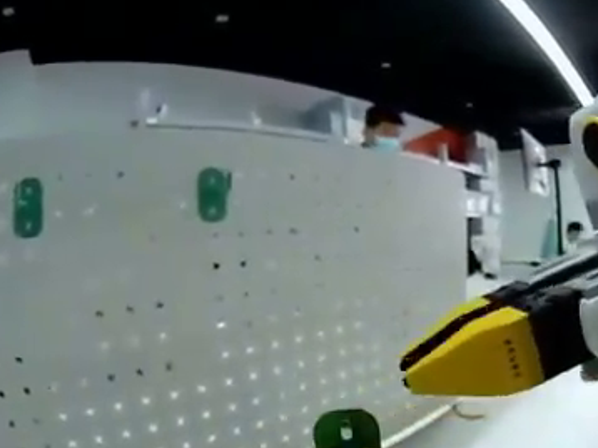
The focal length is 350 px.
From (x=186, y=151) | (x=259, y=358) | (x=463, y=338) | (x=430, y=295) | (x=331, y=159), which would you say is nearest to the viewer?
(x=463, y=338)

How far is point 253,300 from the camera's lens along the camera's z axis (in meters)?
0.308

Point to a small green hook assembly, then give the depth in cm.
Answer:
(346, 433), 10.7 cm

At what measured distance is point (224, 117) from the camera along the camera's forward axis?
2905 millimetres

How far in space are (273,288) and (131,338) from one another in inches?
5.29

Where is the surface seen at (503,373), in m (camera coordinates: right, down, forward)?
(0.068, 0.048, 0.096)

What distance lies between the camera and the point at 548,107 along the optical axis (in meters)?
3.821

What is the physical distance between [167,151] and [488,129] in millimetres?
5319

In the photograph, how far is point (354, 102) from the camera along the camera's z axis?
10.070 ft

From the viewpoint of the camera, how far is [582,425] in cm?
32.0

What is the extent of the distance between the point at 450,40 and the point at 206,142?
3253 mm

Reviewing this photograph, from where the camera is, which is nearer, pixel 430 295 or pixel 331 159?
pixel 331 159

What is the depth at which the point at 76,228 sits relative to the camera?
233mm

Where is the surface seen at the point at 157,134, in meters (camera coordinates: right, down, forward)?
(-0.116, -0.076, 0.270)

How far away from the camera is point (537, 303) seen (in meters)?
0.099

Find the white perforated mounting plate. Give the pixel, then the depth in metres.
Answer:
[172, 345], 0.267 metres

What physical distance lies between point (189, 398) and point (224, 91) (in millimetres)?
3001

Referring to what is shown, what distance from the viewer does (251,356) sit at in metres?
0.303

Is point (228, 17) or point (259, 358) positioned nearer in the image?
point (259, 358)
